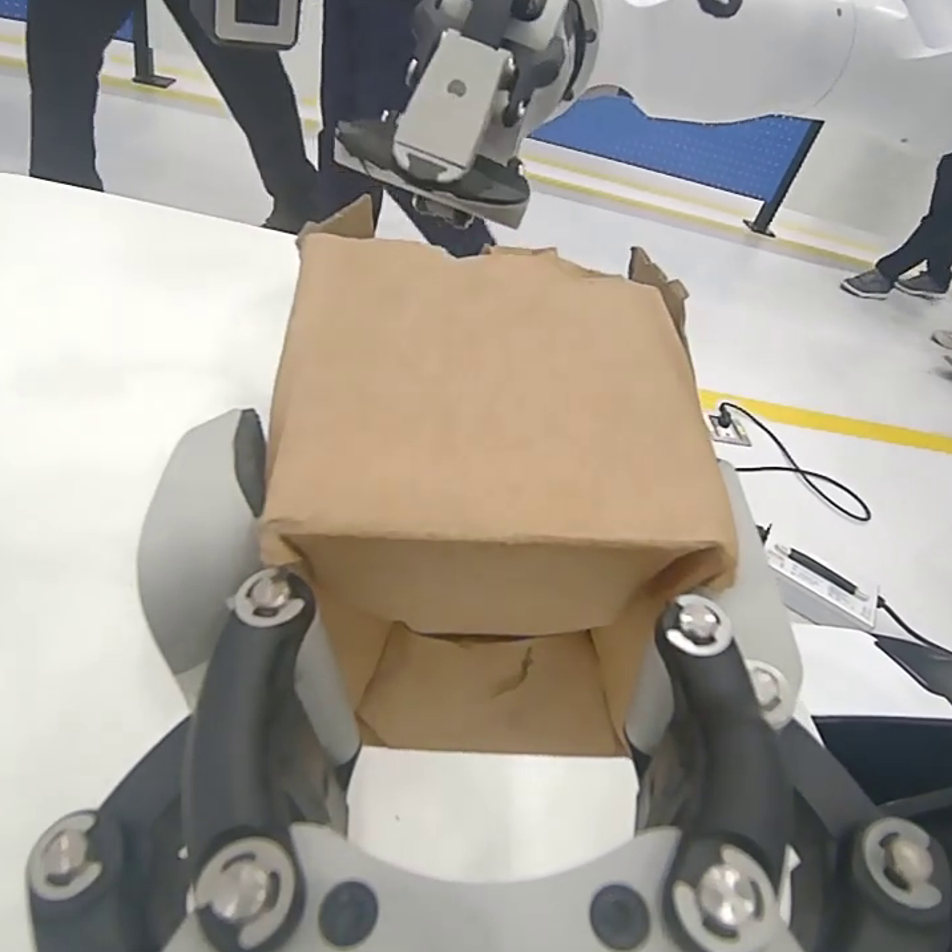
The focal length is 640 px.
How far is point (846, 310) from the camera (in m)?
2.692
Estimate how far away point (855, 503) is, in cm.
164.5
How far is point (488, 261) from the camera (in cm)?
13.2
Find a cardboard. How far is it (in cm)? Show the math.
Pixel: (493, 483)
Edges: (269, 465), (731, 508)
Span in the image = √((731 - 269)² + (508 - 465)²) = 464 px
Actual span ≈ 7.3 cm
Depth = focal length · actual span / span in the image = 640 · 7.3 / 464 = 10.1 cm
